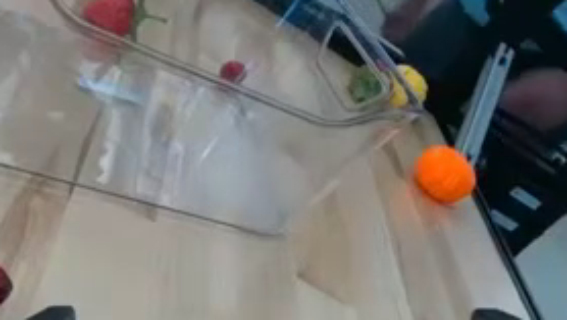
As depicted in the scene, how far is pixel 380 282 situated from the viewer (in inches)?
13.46

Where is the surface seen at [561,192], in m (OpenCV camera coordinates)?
(0.352, 0.044, 0.878)

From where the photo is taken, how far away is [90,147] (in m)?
0.272

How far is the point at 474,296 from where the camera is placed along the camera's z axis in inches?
15.49

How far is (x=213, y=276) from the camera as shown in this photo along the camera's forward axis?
0.267 metres

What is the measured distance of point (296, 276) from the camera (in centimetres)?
30.3

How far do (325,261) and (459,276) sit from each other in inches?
4.55

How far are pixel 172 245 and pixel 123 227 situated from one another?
0.022 meters

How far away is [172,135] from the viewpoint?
0.939ft

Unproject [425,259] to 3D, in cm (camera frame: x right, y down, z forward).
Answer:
(8.1, 5.8, 38.9)

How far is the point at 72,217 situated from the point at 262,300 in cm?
8.7

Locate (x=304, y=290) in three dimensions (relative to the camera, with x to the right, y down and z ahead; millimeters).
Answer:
(9, 59, 299)

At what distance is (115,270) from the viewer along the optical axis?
9.29 inches

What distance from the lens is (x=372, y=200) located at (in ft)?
1.304

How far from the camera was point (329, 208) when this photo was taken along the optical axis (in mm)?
361

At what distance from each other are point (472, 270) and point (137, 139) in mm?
236

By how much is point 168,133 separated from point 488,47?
1.932 feet

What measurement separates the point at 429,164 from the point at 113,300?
31.2 centimetres
